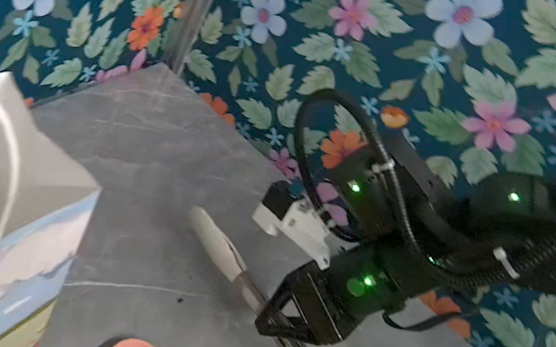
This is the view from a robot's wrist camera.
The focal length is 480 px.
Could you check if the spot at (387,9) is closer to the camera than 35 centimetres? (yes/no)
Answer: No
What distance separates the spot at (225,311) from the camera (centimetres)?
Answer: About 61 centimetres
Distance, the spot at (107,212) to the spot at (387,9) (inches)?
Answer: About 19 inches
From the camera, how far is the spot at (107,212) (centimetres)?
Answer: About 60 centimetres
